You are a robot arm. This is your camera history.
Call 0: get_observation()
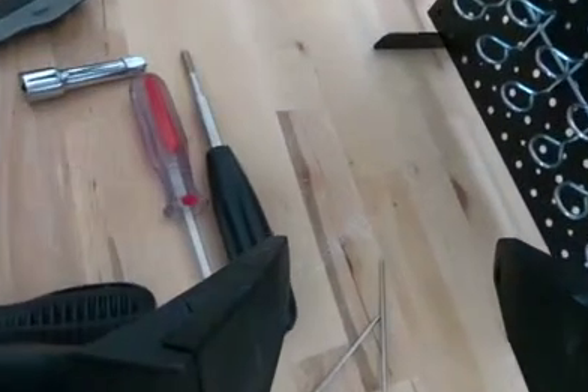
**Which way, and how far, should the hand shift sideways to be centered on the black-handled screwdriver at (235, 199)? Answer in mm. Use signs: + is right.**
-77

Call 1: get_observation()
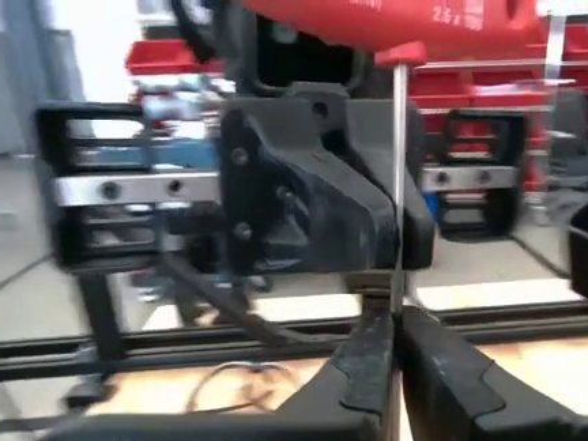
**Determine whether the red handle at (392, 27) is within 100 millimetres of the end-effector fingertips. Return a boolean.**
true

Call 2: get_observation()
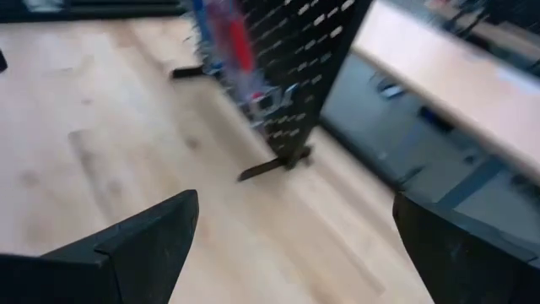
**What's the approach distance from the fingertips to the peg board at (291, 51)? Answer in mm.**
226

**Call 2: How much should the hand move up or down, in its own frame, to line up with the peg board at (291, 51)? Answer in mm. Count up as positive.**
+56

